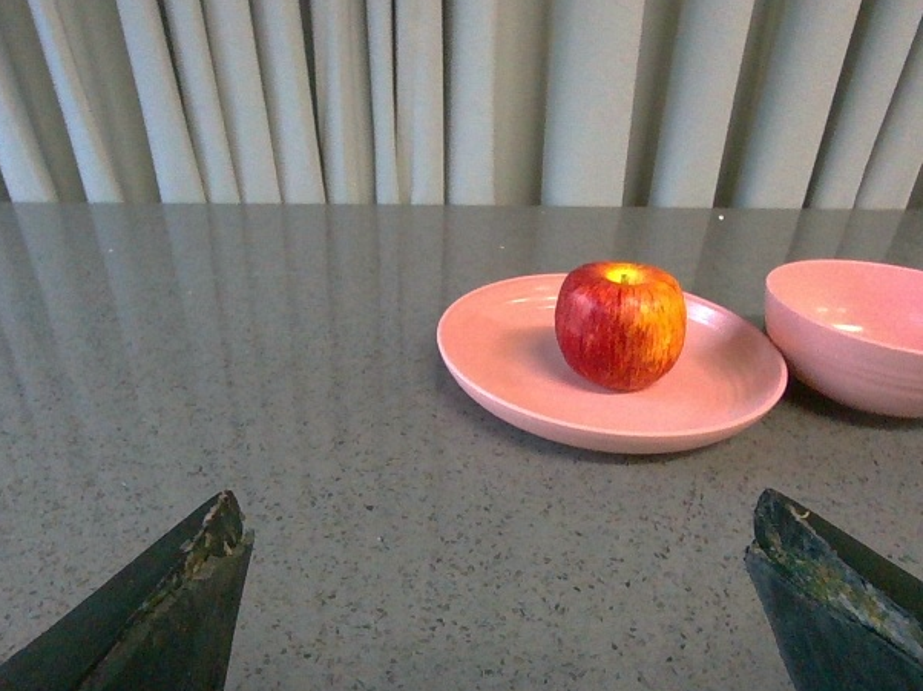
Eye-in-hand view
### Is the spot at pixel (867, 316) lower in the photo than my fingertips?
No

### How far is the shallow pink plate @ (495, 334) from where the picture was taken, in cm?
40 centimetres

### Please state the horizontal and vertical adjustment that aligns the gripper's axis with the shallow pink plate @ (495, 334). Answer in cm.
Right: 3 centimetres, down: 11 centimetres

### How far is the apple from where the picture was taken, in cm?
31 centimetres

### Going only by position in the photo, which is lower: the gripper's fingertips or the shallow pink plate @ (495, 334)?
The gripper's fingertips

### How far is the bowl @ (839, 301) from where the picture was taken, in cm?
39 centimetres

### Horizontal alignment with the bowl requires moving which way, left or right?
Right

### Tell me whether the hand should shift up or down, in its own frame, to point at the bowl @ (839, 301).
Down

